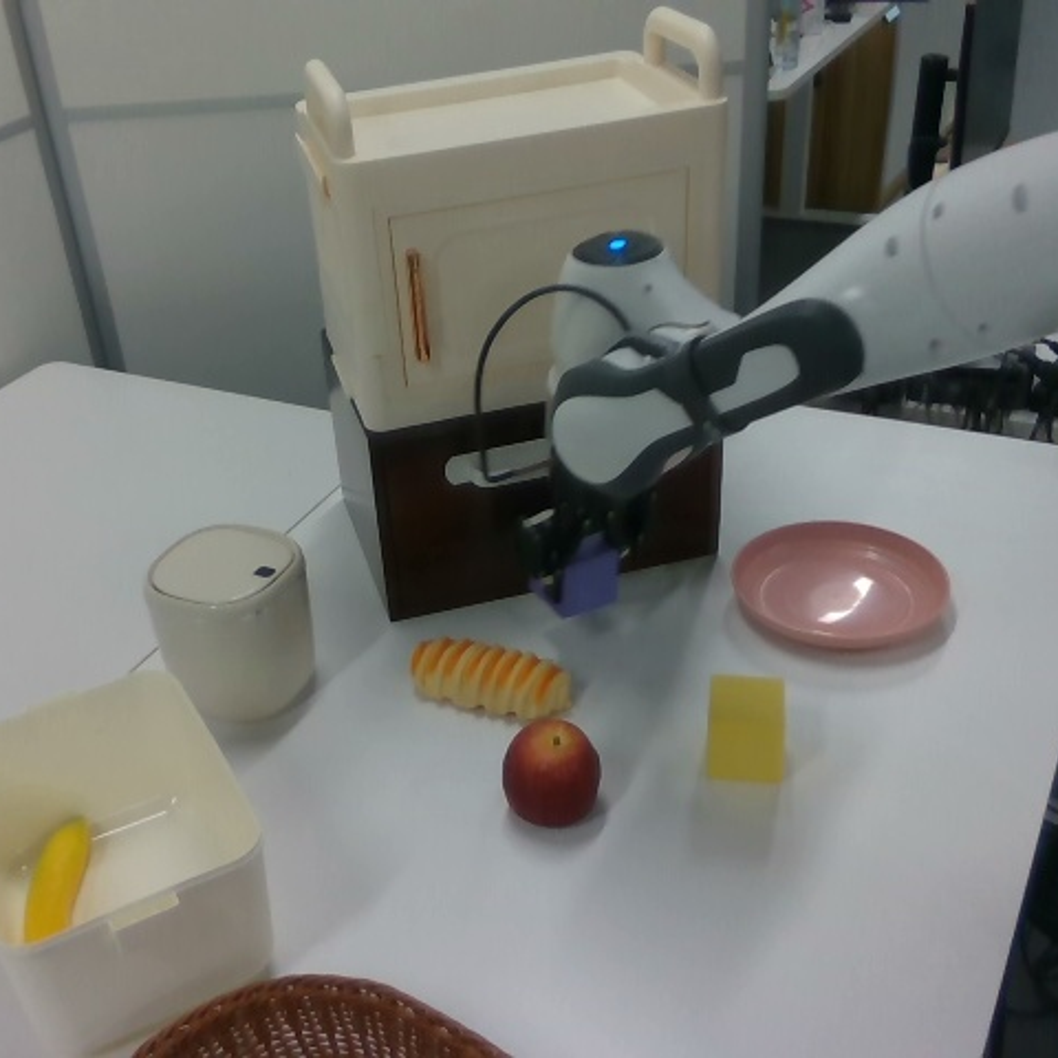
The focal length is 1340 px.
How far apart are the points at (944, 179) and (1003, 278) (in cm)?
7.9
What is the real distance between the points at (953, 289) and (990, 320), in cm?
2.7
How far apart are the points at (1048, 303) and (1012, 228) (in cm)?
4.6
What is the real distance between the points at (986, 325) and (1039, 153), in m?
0.095
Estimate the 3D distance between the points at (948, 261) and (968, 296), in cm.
2.2
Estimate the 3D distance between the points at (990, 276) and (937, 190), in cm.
6.7
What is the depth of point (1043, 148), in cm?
71.4
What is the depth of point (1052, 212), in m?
0.698
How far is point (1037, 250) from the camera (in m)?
0.709
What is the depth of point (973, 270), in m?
0.738
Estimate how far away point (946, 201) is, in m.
0.752
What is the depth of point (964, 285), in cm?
74.5
